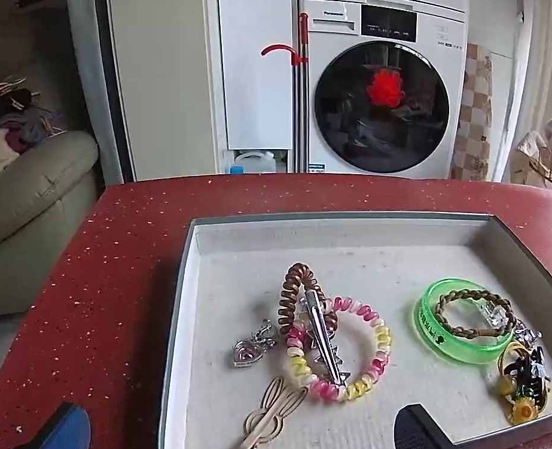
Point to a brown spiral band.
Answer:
[292, 290]

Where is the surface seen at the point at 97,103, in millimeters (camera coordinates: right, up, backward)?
(-499, 376, -950)

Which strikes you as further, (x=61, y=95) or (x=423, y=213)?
(x=61, y=95)

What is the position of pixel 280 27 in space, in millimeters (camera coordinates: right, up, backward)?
(28, 674, -1132)

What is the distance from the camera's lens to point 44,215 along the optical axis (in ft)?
2.485

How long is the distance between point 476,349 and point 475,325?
0.042 meters

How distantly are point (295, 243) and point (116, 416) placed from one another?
19.8cm

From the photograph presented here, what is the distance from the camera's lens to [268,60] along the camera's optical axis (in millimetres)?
1191

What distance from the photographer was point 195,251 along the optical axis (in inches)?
11.43

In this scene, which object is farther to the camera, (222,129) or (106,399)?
(222,129)

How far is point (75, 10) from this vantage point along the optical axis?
0.802 metres

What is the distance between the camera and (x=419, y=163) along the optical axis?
132.7cm

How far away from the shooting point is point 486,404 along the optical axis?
0.592 feet

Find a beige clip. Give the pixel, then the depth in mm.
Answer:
[271,418], 175 mm

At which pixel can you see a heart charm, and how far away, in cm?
(247, 349), 21.6 cm

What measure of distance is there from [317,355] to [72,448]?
15.6cm

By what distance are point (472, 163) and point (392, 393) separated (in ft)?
4.704

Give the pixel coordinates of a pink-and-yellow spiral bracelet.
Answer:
(357, 388)

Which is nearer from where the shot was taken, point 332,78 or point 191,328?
point 191,328

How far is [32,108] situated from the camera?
972 mm

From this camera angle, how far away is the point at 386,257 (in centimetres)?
31.0

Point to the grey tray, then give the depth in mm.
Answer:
[177, 346], 189 mm

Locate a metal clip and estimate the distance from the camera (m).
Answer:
(325, 340), 0.204 m
